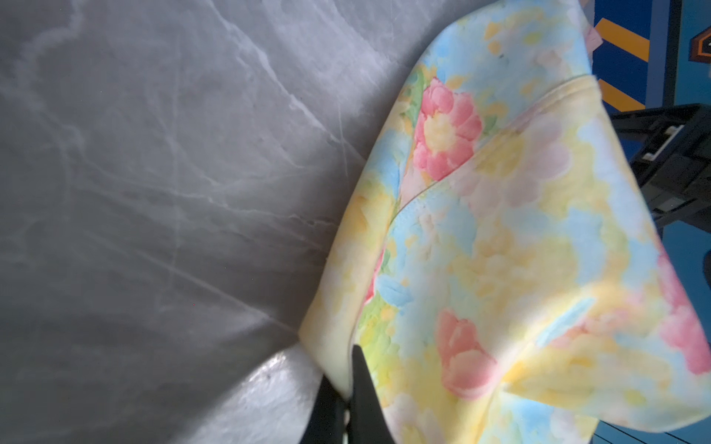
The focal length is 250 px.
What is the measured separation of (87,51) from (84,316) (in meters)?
0.065

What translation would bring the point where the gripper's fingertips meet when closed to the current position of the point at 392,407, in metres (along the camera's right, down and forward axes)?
(0.023, 0.034, 0.025)

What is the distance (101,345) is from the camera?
6.9cm

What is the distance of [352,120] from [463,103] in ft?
0.241

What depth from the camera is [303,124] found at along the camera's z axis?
0.100 m

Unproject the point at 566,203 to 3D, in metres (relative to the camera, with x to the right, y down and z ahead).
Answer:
(0.096, -0.006, 0.109)

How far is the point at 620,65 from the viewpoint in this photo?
0.379 m

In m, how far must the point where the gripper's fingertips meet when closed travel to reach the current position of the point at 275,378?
0.030

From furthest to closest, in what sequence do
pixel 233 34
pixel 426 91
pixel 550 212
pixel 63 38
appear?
1. pixel 426 91
2. pixel 550 212
3. pixel 233 34
4. pixel 63 38

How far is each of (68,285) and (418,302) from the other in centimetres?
12.8

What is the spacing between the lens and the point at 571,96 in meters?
0.121

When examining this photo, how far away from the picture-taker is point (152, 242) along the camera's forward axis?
75mm

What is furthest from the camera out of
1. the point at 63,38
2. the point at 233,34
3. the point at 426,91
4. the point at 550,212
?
the point at 426,91

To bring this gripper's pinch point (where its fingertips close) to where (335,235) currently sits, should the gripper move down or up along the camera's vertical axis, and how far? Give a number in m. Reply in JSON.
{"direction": "up", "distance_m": 0.043}

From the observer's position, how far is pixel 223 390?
0.293 feet

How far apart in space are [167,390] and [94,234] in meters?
0.050

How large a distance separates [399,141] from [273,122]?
5.6cm

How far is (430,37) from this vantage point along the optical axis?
0.462ft

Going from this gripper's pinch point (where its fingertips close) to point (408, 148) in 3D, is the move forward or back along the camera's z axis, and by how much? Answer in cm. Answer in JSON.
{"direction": "forward", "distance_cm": 2.4}

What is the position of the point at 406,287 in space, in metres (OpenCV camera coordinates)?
(0.030, 0.033, 0.127)

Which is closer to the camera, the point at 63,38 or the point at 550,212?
the point at 63,38

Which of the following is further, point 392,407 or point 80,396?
point 392,407

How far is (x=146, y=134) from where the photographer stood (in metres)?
0.072

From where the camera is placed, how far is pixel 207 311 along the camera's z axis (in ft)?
0.277

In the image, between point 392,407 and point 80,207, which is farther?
point 392,407

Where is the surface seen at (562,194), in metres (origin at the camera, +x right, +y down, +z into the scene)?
(0.096, -0.010, 0.110)

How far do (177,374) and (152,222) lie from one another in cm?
4.7
